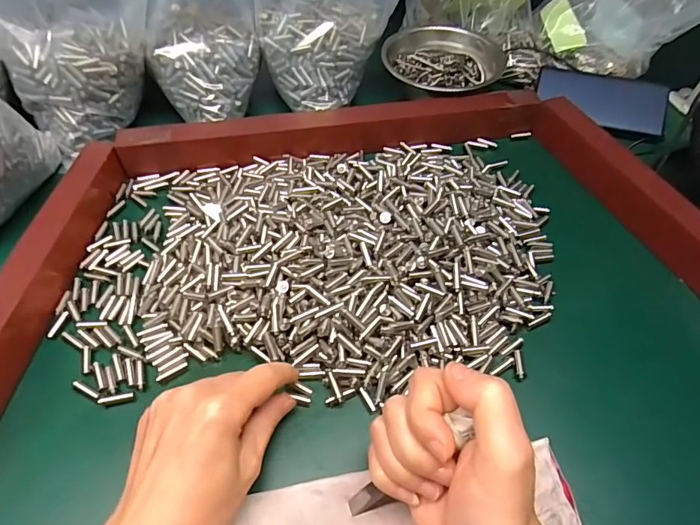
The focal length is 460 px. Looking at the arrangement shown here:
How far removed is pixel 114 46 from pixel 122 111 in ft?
0.19

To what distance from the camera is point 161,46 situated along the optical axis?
0.42 meters

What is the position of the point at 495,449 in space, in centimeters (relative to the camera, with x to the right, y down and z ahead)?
(5.8, 7.4, 18.1)

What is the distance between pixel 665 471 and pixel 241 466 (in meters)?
0.39

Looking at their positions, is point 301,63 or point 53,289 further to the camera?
point 301,63

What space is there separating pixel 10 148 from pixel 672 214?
1.703ft

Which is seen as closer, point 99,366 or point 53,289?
point 99,366

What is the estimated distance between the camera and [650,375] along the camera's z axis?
40.1 centimetres

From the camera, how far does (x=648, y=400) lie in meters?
0.41

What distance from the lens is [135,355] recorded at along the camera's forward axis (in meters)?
0.31

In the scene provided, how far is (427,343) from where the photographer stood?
30.5 centimetres

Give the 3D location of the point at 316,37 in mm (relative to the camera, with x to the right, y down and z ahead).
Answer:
(-31, -210, 426)

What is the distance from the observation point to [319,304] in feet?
1.01

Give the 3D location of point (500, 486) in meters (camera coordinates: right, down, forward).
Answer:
(0.058, 0.087, 0.177)

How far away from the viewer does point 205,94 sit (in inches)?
17.03

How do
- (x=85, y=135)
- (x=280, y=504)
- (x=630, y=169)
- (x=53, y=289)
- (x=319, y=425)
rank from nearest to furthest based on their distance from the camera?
(x=280, y=504) → (x=319, y=425) → (x=53, y=289) → (x=630, y=169) → (x=85, y=135)

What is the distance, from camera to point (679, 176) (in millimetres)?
401

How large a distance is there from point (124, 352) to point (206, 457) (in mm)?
130

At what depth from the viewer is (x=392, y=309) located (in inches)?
12.27

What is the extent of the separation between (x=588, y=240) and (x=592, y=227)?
13mm

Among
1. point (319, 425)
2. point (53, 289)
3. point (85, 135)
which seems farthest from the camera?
point (85, 135)

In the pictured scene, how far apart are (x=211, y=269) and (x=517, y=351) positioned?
231mm

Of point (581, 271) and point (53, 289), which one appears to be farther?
point (581, 271)
